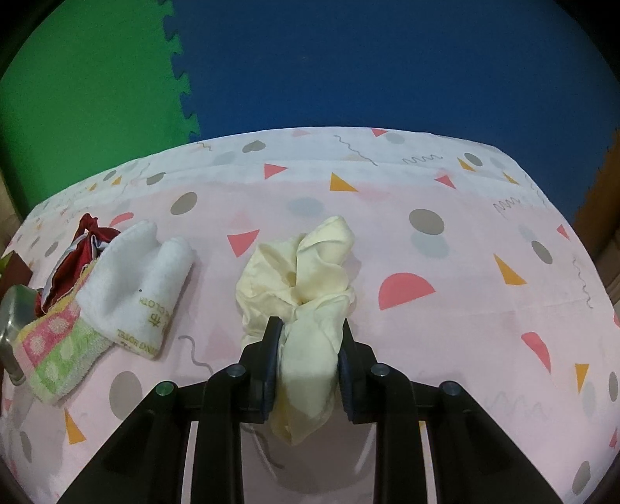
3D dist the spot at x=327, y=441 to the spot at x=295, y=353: 50 millimetres
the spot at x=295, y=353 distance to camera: 86 millimetres
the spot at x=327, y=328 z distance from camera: 94 millimetres
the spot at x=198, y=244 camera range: 173 millimetres
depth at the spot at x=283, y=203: 201 millimetres
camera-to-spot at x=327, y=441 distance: 85 millimetres
